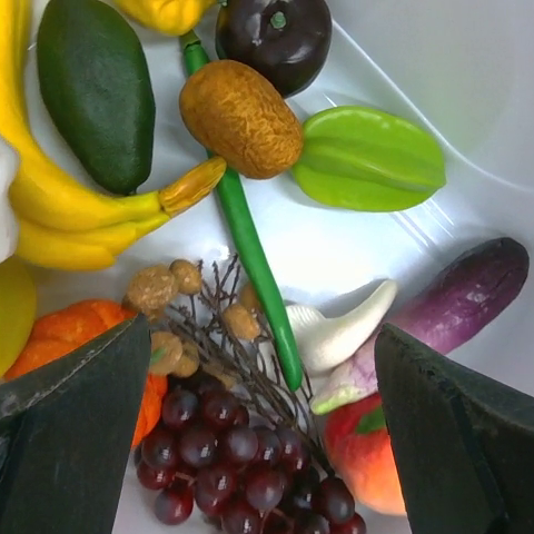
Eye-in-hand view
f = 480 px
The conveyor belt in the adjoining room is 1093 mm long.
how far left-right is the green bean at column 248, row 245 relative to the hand Should be 0.009 m left.
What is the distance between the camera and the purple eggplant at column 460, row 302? Depth: 0.287 m.
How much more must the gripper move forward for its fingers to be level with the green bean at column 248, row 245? That'd be 0.110 m.
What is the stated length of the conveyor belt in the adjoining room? 1093 mm
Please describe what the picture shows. The picture shows an assortment of fruits and vegetables, which may be artificial, lying in a pale container beneath two dark gripper fingers.
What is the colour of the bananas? The bananas are yellow.
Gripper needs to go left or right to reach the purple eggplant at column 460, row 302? right
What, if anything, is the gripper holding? Nothing appears to be held.
